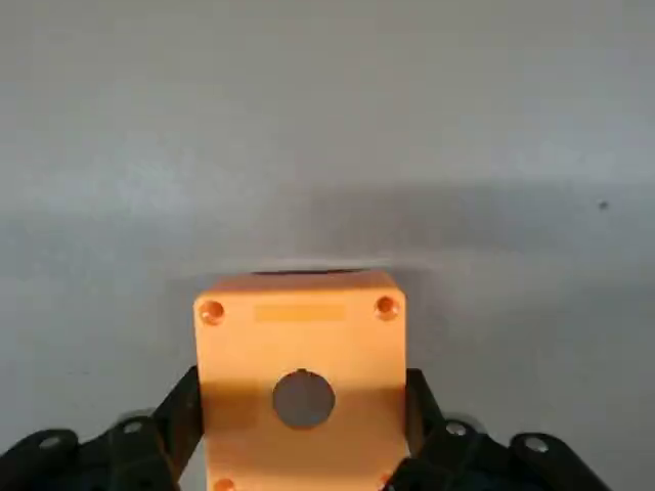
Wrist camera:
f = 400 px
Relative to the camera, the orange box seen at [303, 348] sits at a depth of 132 millimetres.
